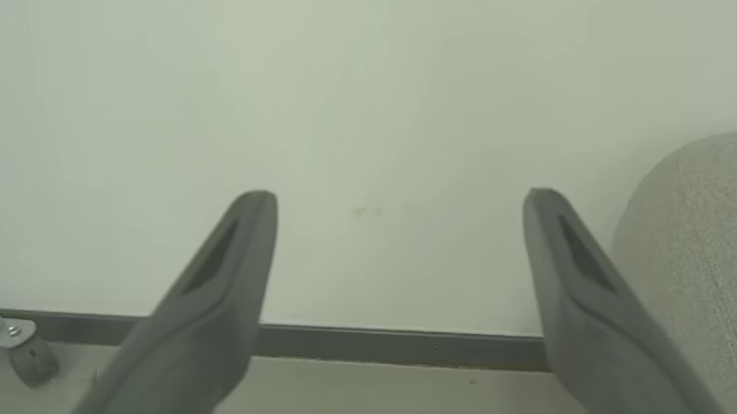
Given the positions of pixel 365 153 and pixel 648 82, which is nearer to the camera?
pixel 648 82

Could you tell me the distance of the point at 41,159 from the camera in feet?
2.351

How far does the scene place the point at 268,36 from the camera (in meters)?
0.566

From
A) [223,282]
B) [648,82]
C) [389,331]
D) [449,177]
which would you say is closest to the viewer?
[223,282]

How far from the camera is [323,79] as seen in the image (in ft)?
1.889

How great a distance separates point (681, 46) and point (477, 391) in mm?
426

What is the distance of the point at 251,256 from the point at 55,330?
88.1 centimetres

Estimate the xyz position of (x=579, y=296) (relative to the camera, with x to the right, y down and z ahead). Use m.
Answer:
(0.028, 0.012, 0.080)

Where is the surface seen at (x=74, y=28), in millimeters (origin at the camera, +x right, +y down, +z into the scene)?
(-281, -172, 615)

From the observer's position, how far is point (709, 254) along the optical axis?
339 millimetres

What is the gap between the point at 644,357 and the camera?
7.0cm

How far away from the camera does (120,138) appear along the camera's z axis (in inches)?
26.50

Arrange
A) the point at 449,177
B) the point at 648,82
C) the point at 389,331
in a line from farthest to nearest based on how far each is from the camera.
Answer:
the point at 389,331 > the point at 449,177 > the point at 648,82

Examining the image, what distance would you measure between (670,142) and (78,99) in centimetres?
57.9

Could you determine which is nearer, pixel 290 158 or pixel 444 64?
pixel 444 64

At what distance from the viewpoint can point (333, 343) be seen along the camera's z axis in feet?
2.483

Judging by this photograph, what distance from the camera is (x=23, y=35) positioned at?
2.078 feet

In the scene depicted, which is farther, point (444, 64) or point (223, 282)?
point (444, 64)

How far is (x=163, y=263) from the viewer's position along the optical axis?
2.480 ft

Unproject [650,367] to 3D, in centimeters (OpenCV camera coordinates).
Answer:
(3.3, 1.9, 6.9)

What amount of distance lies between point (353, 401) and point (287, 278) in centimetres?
16.0

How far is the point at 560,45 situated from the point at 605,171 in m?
0.128

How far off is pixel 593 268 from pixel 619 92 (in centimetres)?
47.2
